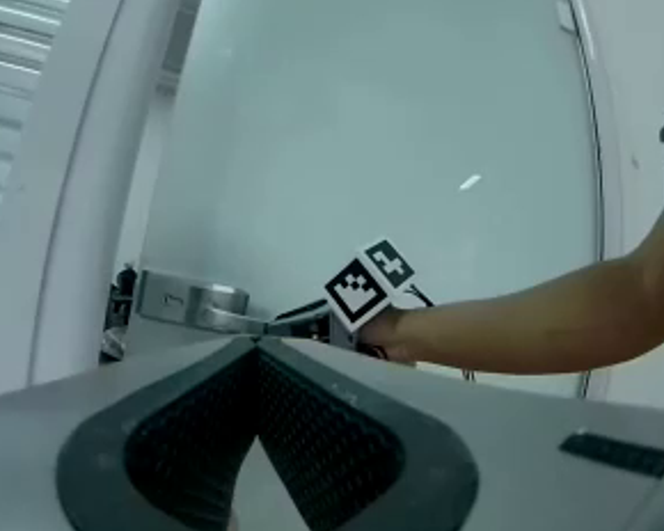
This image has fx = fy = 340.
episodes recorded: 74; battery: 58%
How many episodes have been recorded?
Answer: 74 episodes have been recorded.
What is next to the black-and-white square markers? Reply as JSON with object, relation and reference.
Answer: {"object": "person's hand", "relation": "next to", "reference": "black-and-white square markers"}
How far back from the lens is the spot @ (404, 122)?
Answer: 62.6 cm
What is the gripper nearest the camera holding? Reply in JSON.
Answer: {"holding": null}
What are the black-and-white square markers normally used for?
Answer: Visual tracking by a camera
